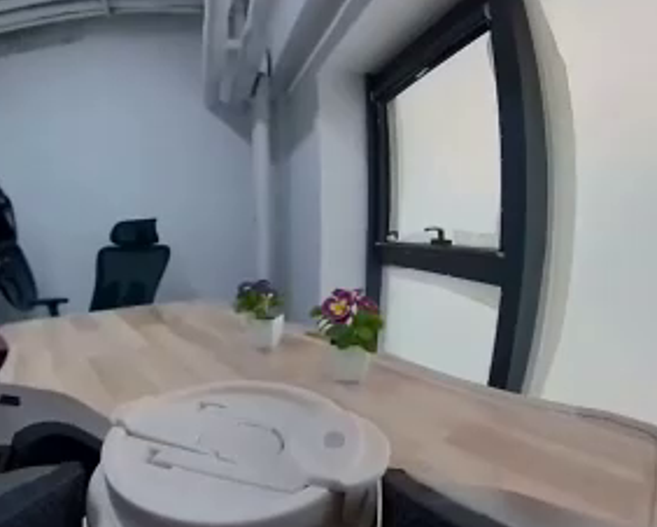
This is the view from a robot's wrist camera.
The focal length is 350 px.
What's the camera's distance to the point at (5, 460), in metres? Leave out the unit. 0.09
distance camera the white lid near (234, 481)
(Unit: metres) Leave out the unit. 0.07
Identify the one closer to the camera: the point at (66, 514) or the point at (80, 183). point at (66, 514)
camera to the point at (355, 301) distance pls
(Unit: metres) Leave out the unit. 0.58
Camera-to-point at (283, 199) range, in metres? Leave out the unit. 2.42
